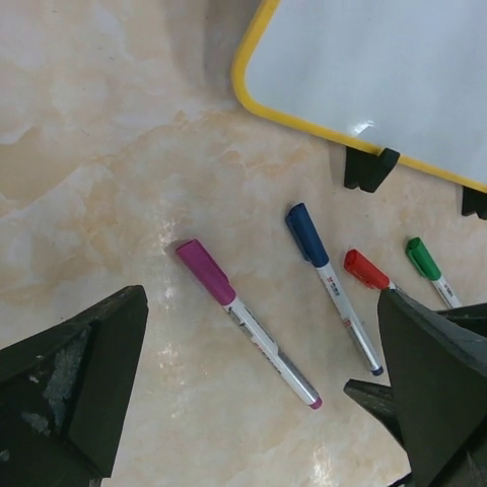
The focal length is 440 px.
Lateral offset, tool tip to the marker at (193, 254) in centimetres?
Maybe 3.4 centimeters left.
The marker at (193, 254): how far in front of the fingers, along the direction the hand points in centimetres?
Something like 6.0 centimeters.
